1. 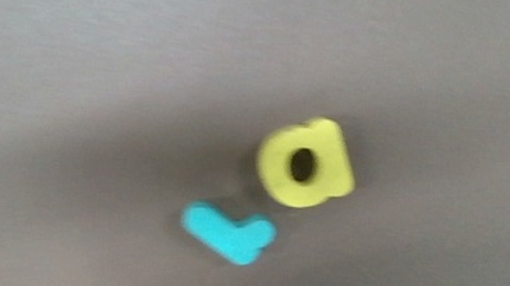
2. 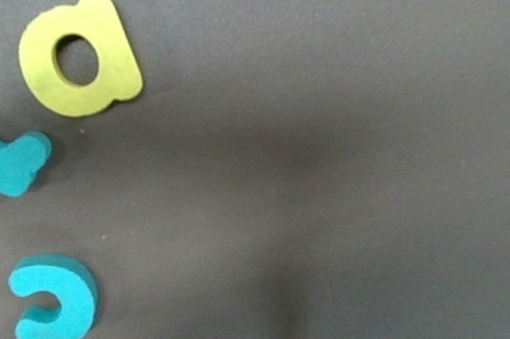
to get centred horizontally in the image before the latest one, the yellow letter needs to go left.
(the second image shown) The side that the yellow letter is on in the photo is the left.
